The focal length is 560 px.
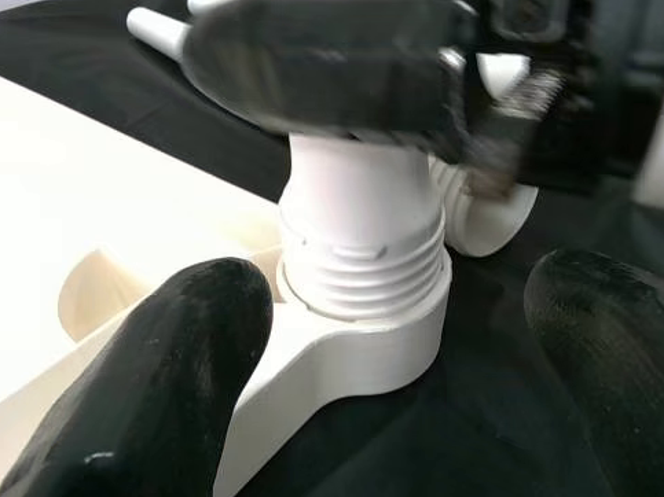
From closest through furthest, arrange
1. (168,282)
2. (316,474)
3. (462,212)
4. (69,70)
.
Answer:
1. (168,282)
2. (316,474)
3. (462,212)
4. (69,70)

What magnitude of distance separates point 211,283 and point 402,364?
0.091 meters

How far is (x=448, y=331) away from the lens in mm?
178

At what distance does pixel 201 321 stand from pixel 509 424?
0.360 feet

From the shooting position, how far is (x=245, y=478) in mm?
149

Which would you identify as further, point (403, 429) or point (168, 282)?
point (403, 429)

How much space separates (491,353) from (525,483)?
4.0 centimetres

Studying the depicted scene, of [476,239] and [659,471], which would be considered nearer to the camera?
[659,471]

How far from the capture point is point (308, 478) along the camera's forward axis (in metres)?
0.149

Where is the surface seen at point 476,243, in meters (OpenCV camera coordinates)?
(0.053, -0.002, 0.204)

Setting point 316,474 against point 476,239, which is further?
point 476,239

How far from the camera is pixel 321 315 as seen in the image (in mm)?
159

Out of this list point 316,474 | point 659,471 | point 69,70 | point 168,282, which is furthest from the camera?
point 69,70

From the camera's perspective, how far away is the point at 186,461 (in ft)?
0.215

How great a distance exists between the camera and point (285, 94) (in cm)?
10.1

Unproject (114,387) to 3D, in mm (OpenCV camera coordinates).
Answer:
(-23, 15, 62)

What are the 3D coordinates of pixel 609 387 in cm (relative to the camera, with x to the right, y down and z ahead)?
(3.7, 1.9, 7.3)

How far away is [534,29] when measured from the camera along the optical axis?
0.094m

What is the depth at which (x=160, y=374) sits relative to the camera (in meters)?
0.064

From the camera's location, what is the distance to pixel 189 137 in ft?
0.951

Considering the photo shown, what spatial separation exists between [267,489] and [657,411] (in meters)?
0.109
